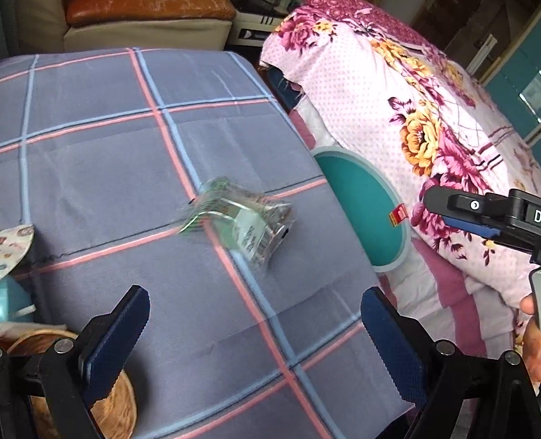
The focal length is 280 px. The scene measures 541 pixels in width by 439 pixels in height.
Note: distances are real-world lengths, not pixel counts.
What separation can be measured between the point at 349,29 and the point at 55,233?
708mm

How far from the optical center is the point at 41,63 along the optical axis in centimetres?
25.9

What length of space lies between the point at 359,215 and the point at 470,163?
0.260 m

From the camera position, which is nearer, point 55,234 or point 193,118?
point 55,234

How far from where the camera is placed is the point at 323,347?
0.763 ft

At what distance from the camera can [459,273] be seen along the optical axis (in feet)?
1.361

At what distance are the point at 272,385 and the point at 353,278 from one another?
5.49 inches

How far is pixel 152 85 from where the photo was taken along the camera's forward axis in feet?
1.024

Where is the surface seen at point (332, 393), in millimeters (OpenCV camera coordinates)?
(59, 159, 212)

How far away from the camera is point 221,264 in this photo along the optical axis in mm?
235

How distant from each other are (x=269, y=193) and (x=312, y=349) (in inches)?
6.47

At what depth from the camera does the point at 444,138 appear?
437 mm

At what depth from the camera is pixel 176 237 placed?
23.2 cm

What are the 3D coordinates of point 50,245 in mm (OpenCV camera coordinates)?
(-185, 23, 179)

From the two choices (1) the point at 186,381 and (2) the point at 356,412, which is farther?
(2) the point at 356,412

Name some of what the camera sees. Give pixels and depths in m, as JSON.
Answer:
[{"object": "wicker basket", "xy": [113, 409], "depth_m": 0.139}]

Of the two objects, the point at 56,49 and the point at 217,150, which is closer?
the point at 217,150

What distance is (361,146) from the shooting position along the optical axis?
0.540 meters
